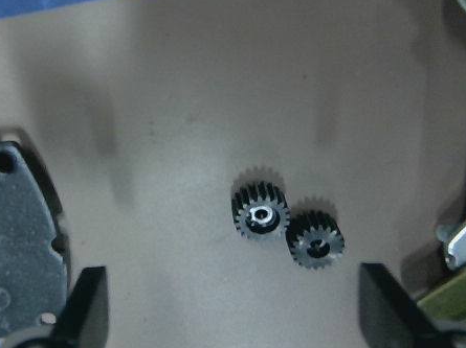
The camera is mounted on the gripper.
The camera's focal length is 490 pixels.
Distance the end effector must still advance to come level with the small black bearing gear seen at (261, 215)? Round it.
Approx. 3 cm.
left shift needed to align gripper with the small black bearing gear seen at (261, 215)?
no
